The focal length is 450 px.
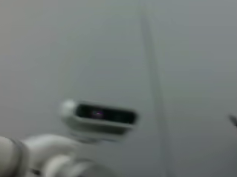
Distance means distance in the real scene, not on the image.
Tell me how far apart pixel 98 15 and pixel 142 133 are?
217 mm

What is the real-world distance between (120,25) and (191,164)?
27.5 centimetres

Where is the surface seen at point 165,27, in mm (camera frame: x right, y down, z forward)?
(82, -108, 785)

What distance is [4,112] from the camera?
753 millimetres

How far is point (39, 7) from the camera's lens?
0.76 metres

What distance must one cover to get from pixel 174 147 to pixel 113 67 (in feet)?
0.58

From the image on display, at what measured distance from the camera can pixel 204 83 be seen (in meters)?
0.79

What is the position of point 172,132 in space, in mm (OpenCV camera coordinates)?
(95, 79, 785)

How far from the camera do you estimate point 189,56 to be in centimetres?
78.9

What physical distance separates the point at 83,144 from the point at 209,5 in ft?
1.08

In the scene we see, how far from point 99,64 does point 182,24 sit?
0.16m

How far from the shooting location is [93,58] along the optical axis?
77.1 cm

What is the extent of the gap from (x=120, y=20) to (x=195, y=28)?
134 mm

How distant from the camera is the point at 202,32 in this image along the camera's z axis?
0.79 m

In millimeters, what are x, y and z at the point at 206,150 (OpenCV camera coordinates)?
(157, 111, 791)

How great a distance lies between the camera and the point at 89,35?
2.529 ft

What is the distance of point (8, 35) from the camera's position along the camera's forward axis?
0.76 metres

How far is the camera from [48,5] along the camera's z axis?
0.76 m
